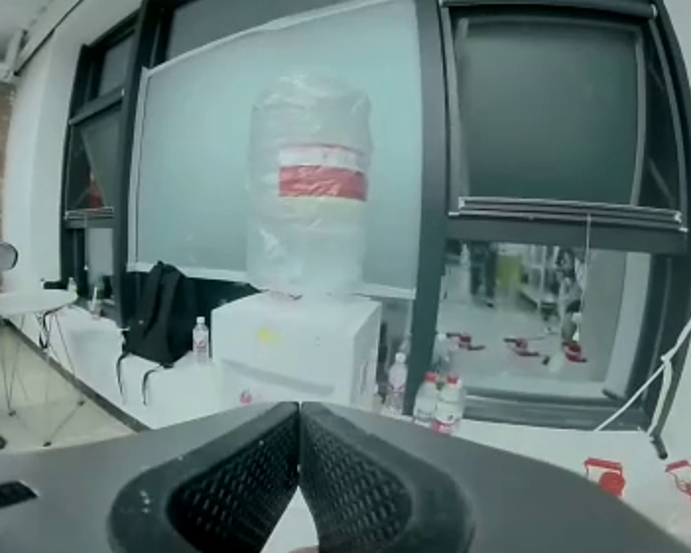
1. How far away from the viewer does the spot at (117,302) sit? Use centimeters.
150.5 centimeters
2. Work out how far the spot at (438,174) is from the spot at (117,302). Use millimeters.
1851 millimeters
